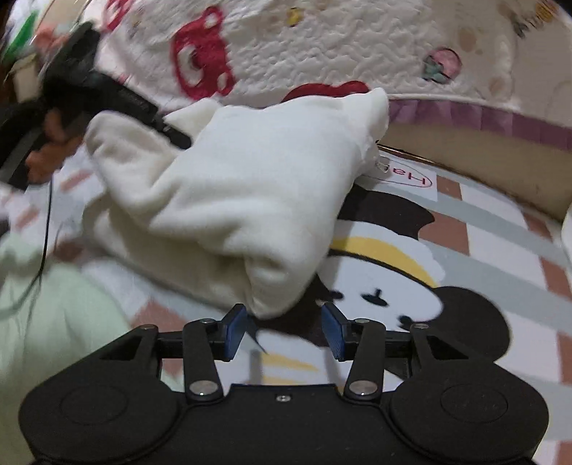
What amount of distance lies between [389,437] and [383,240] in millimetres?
253

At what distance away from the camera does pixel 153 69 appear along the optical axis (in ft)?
2.03

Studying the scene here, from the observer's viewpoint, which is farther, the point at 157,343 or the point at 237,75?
the point at 237,75

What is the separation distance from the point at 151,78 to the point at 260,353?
0.82 metres

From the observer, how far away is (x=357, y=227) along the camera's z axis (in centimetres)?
29.0

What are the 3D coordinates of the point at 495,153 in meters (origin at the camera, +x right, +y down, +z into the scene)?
(0.392, -0.154, 0.373)

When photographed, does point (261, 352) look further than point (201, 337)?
Yes

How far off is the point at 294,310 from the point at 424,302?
121mm

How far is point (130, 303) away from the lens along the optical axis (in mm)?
235

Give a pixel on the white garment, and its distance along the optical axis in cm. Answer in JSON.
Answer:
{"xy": [232, 186], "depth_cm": 17.5}

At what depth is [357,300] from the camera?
0.22 meters

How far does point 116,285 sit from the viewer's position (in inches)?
9.90

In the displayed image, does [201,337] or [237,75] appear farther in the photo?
[237,75]

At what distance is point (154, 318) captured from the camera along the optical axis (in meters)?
0.23

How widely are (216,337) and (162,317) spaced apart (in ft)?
0.56

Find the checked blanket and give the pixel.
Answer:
(504,252)

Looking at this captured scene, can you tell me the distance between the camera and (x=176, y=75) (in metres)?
0.60

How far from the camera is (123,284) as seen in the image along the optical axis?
25.3 centimetres

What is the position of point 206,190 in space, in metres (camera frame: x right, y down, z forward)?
(-0.054, -0.029, 0.175)
